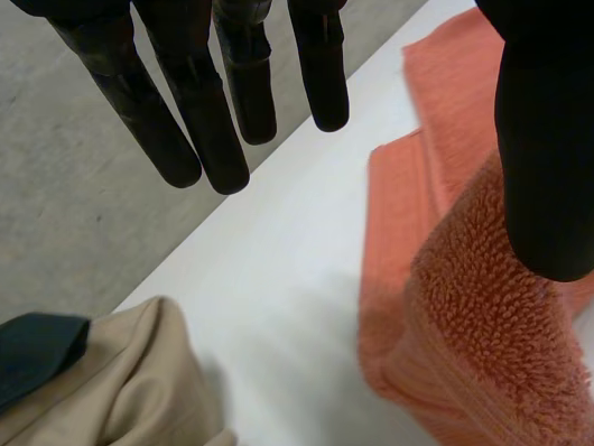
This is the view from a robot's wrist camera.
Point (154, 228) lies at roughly 635 millimetres from the camera.
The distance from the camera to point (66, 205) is 582 millimetres.
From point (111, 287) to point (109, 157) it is 178 millimetres.
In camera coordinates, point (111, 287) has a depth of 621 millimetres.
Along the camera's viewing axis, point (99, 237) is 605 millimetres out.
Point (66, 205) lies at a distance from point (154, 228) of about 112 millimetres.
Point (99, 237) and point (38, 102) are 178 millimetres apart.
